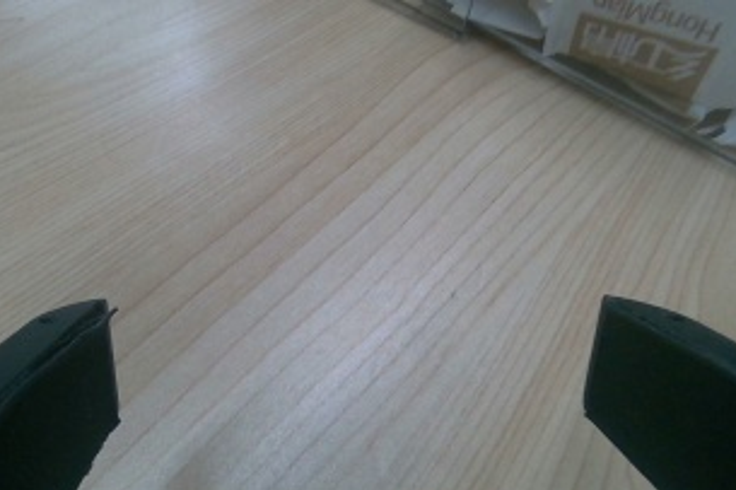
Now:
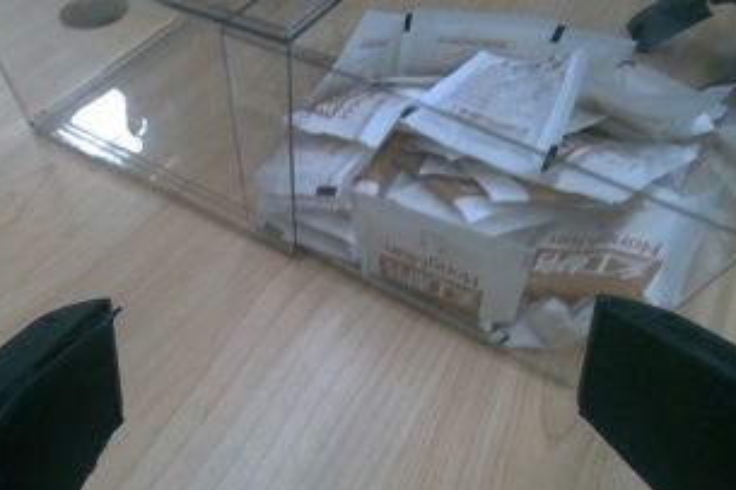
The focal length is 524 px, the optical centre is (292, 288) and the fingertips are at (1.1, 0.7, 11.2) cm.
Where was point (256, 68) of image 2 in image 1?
out of view
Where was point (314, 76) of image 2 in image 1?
out of view
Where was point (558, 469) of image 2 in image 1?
out of view
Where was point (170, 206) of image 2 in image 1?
out of view
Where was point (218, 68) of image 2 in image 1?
out of view
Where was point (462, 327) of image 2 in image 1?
[660, 120]
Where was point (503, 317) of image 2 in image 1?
[728, 98]
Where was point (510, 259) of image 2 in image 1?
out of view
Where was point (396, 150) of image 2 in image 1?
out of view
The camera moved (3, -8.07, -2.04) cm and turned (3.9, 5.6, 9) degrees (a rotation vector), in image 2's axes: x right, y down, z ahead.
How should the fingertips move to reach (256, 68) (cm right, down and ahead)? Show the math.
In image 1: out of view, so can't triangulate
Depth by eye ≈ 17.3 cm
Right of the camera = (x - centre x) * depth / focal length = (256 - 292) * 17.3 / 524 = -1.2 cm
Down from the camera = (y - centre y) * depth / focal length = (68 - 288) * 17.3 / 524 = -7.3 cm
From the fingertips = (right, down, depth) - fingertips = (-1.2, -7.3, 17.3) - (1.1, 0.7, 11.2) = (-2.3, -8.0, 6.1) cm
Would closing now pinch that exact spot? no
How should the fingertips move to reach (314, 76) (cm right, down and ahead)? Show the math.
In image 1: out of view, so can't triangulate
Depth by eye ≈ 22.9 cm
Right of the camera = (x - centre x) * depth / focal length = (314 - 292) * 22.9 / 524 = 1.0 cm
Down from the camera = (y - centre y) * depth / focal length = (76 - 288) * 22.9 / 524 = -9.3 cm
From the fingertips = (right, down, depth) - fingertips = (1.0, -9.3, 22.9) - (1.1, 0.7, 11.2) = (-0.1, -10.0, 11.7) cm
Would closing now pinch that exact spot? no
